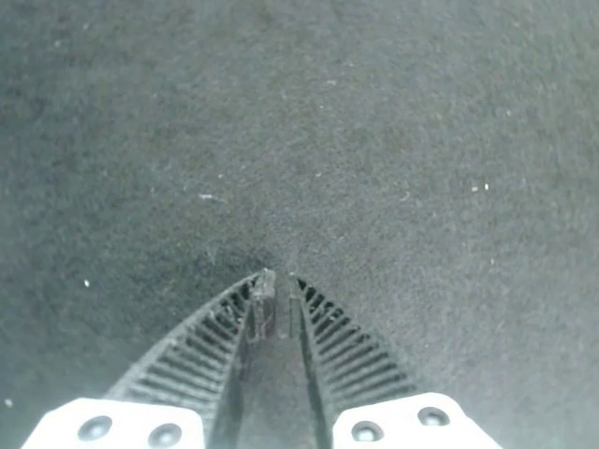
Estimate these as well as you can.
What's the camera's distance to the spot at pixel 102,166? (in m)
0.141m.

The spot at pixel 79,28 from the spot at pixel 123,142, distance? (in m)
0.044m.

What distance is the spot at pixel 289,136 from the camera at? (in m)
0.146m.

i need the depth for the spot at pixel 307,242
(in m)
0.142m.

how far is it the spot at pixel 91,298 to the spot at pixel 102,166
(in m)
0.043m.

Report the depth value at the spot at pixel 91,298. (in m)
0.136m.

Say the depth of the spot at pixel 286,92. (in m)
0.147m.

